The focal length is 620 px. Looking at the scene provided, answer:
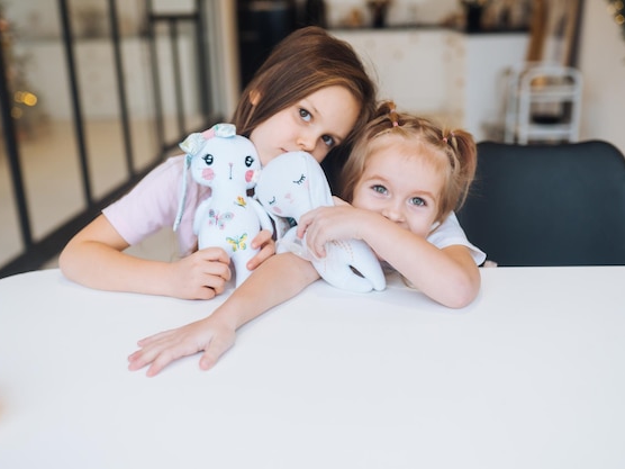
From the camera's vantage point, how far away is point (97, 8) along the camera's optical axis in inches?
144

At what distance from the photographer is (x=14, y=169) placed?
101 inches

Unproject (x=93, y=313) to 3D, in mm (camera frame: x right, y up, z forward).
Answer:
(-278, -100, 787)

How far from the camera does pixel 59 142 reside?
304cm

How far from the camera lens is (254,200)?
92cm

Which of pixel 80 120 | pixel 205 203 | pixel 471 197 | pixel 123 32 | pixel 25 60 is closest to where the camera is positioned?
pixel 205 203

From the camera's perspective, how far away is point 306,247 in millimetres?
859

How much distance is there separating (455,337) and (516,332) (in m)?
0.08

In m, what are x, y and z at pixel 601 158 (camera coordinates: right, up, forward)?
(0.58, 0.15, 1.24)

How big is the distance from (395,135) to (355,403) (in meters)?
0.54

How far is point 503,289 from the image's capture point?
0.84 metres

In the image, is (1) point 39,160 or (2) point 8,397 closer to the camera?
(2) point 8,397

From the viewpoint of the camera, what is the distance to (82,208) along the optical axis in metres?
3.28

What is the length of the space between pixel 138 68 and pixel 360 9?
11.3ft

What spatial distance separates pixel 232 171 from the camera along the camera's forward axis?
90cm

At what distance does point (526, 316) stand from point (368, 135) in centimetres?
42

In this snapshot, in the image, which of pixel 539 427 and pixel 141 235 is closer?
pixel 539 427

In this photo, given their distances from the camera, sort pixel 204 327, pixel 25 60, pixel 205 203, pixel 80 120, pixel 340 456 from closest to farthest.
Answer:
pixel 340 456
pixel 204 327
pixel 205 203
pixel 25 60
pixel 80 120

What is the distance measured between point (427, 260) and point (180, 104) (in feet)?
15.5

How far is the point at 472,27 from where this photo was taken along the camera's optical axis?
457 centimetres

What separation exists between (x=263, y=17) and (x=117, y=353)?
614cm

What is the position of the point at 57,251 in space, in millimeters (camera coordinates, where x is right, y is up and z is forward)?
(-1165, -77, 2837)
